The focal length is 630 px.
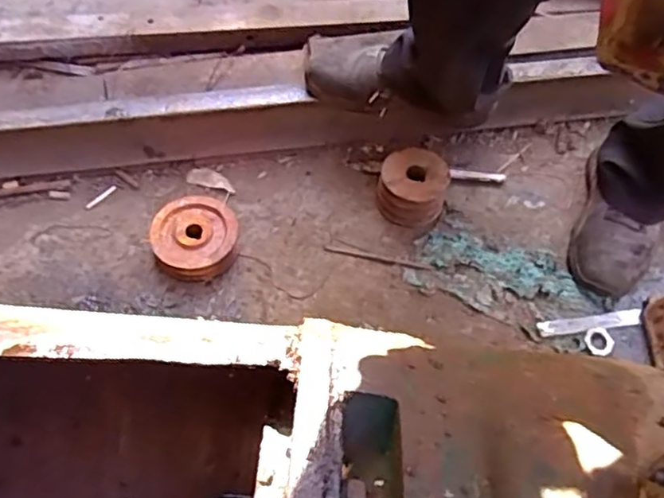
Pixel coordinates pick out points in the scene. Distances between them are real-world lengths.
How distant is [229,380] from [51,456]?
208 millimetres

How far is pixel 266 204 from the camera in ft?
3.00

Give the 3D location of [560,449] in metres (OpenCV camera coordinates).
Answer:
(0.133, 0.117, 0.369)

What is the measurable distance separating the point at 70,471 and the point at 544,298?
0.61 m

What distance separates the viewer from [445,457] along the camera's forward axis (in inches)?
14.49

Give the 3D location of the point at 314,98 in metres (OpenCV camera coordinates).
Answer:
(-0.026, -0.216, 0.905)

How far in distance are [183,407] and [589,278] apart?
1.805ft

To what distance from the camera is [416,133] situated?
975mm

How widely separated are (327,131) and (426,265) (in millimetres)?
267

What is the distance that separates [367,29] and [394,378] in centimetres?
78.0

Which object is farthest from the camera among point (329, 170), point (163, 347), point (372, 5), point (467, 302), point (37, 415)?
point (372, 5)

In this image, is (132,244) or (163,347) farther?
(132,244)

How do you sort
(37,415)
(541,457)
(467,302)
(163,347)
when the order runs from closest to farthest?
(541,457)
(163,347)
(37,415)
(467,302)

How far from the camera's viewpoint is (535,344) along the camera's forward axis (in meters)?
0.81

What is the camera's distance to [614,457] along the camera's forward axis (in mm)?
365

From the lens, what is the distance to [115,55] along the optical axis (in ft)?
3.32

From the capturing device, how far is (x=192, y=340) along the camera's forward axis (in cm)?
44.9

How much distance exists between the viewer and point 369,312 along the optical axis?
82.8 cm

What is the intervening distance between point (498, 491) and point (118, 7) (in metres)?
0.97

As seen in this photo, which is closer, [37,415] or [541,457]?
[541,457]

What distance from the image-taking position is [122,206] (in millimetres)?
895

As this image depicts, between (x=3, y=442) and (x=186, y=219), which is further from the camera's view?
(x=186, y=219)

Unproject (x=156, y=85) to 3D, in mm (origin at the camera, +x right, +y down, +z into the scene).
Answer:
(-270, -250, 962)
